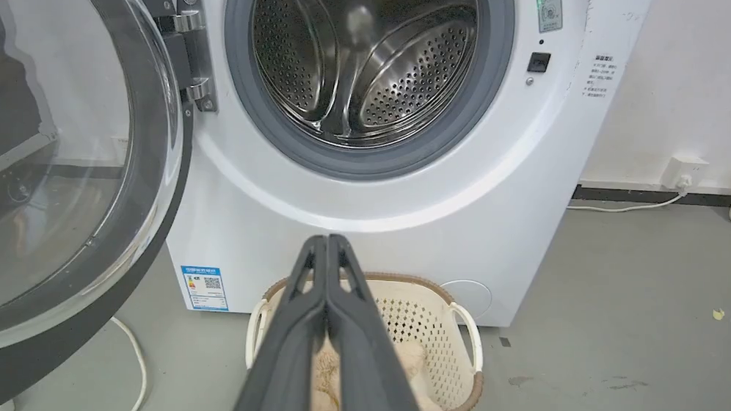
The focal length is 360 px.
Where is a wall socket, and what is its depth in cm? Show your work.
Pixel: (686, 166)
Edges: (666, 166), (701, 180)
Size in the image = √((701 − 666)² + (180 − 166)²) = 38 px
True size ≈ 10.9 cm
Depth = focal length × true size ÷ size in the image = 360 × 10.9 ÷ 38 = 103.3 cm
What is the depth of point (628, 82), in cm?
90.1
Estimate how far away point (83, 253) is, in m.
0.321
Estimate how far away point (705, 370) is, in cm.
61.9
